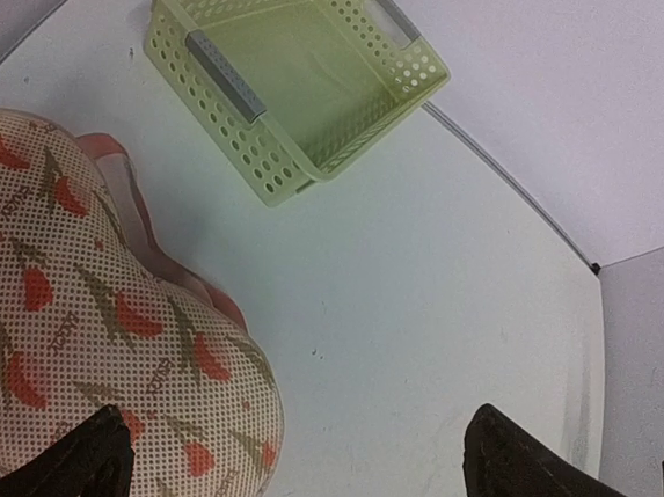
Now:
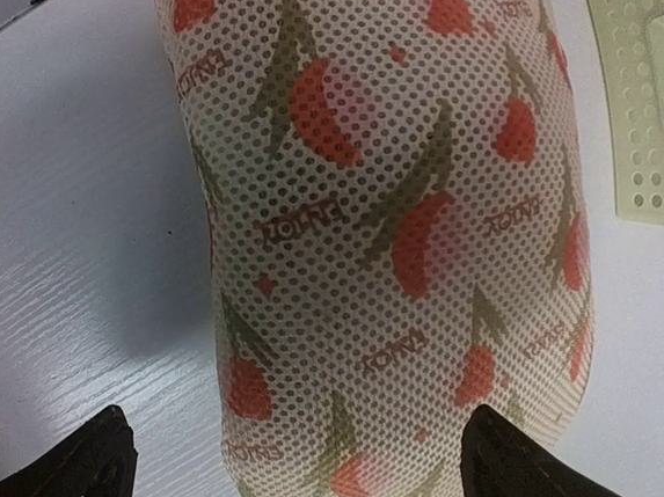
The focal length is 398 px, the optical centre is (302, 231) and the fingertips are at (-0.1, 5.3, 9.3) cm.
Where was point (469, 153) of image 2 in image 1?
[14, 324]
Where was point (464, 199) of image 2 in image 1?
[28, 347]
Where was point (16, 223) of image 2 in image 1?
out of view
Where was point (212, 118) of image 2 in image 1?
out of view
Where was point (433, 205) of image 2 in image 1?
[15, 362]
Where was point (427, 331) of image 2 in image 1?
[66, 419]
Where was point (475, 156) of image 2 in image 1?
[18, 323]
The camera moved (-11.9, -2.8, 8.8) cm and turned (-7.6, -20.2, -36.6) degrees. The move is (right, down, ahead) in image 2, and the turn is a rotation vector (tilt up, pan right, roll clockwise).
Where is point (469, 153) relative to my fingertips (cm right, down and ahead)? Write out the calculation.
In image 1: (14, 324)
Lens distortion: too large to triangulate
Depth ~ 10.4 cm
Right of the camera ~ 4.7 cm
Down from the camera ~ -2.2 cm
From the fingertips = (right, down, depth) - fingertips = (4.7, -2.2, 10.4) - (-0.1, 5.3, 9.3) = (4.8, -7.5, 1.1) cm
If I closed now, would that point be between the fingertips? no
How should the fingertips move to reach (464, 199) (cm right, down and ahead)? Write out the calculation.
In image 1: (28, 347)
Lens distortion: too large to triangulate
Depth ~ 10.6 cm
Right of the camera ~ 4.6 cm
Down from the camera ~ -0.9 cm
From the fingertips = (right, down, depth) - fingertips = (4.6, -0.9, 10.6) - (-0.1, 5.3, 9.3) = (4.7, -6.2, 1.3) cm
If I closed now, would that point be between the fingertips? no
